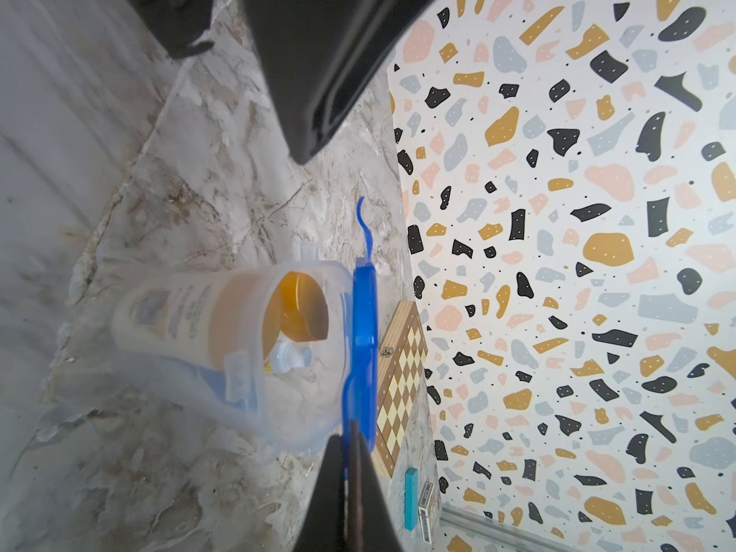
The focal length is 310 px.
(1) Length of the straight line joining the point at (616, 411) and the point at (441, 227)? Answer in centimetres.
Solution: 44.5 cm
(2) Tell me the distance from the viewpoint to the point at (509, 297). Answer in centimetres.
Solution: 61.8 cm
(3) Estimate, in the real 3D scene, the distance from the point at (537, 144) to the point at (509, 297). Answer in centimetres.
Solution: 25.7 cm
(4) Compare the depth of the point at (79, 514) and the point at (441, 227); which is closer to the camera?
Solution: the point at (79, 514)
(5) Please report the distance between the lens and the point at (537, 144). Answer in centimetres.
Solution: 53.1 cm
